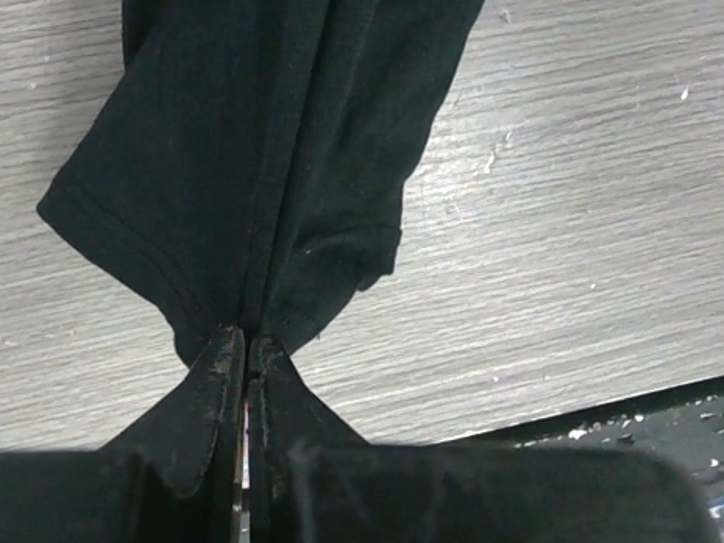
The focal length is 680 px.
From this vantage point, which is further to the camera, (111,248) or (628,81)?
(628,81)

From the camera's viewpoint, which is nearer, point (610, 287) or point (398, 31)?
point (398, 31)

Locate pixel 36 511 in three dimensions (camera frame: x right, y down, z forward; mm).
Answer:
(-16, 12, 31)

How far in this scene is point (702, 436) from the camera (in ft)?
1.102

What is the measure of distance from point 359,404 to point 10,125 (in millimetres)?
165

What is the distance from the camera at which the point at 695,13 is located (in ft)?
0.841

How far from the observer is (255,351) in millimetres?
127

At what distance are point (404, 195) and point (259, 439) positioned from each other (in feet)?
0.559

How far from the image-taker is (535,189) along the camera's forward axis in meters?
0.262

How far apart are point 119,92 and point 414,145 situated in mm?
97

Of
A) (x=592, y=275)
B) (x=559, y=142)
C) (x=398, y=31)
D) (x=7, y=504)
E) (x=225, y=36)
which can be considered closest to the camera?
(x=7, y=504)

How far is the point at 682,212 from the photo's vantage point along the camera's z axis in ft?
0.942

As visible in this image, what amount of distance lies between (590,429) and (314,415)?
24.9cm

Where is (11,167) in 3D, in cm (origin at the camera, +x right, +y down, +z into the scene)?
(-11.1, -3.3, 19.9)

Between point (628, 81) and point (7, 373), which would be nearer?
point (7, 373)

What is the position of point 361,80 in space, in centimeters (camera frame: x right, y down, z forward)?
(-0.1, -5.7, 20.1)

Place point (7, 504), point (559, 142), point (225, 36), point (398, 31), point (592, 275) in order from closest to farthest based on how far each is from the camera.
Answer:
point (7, 504) → point (225, 36) → point (398, 31) → point (559, 142) → point (592, 275)

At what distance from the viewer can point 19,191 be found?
0.202 metres

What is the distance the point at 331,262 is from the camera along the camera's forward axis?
0.710 ft

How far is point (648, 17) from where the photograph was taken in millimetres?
251

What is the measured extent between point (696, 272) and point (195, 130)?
222 mm

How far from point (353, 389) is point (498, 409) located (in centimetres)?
6.6

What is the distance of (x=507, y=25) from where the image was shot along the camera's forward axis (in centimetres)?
23.6
